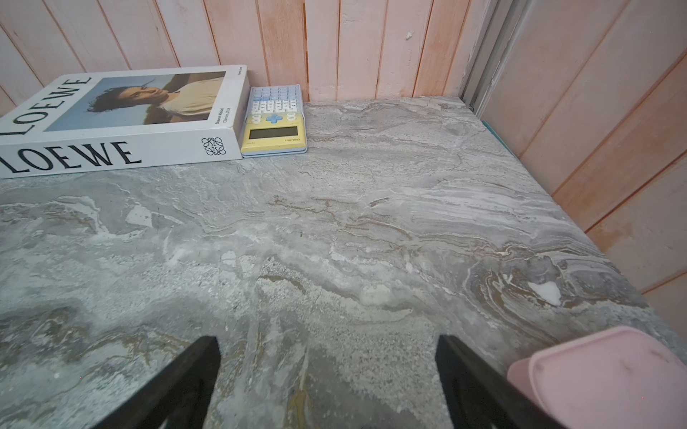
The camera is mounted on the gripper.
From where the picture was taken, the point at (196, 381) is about 7.7 centimeters away.
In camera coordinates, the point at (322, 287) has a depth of 18.8 centimeters.
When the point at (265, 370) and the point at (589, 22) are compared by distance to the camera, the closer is the point at (265, 370).
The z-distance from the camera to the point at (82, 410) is 14.0 centimeters.
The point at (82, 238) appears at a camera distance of 22.0 centimeters.
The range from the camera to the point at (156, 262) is 20.3 centimeters.
